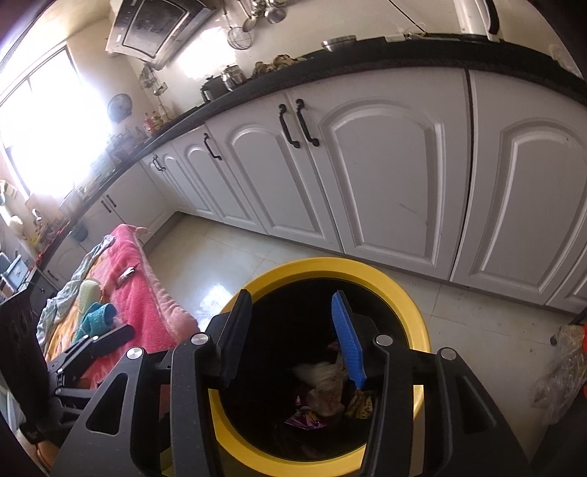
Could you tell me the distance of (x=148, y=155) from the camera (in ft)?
4.16

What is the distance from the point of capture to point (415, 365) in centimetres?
6.5

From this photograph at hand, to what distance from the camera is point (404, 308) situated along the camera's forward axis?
20.7cm

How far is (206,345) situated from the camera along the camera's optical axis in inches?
3.00

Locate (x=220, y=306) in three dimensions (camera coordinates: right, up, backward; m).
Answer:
(-0.344, -0.314, -1.017)

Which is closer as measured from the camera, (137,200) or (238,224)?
(238,224)

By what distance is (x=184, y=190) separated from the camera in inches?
52.52

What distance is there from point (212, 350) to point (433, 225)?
563 millimetres

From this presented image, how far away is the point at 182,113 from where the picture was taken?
1.62 m

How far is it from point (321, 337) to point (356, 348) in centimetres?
35.0

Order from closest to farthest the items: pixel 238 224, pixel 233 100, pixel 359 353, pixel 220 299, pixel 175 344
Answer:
pixel 359 353
pixel 175 344
pixel 233 100
pixel 220 299
pixel 238 224

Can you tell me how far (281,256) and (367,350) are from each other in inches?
39.85

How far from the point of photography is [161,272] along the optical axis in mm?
1422

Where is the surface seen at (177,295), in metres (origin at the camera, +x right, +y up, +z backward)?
(-0.680, -0.320, -1.188)

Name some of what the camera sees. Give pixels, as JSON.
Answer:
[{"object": "white foam net", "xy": [323, 374]}]

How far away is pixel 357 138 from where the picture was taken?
44.1 cm

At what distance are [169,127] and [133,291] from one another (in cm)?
125.2

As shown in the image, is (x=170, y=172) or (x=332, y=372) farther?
(x=170, y=172)
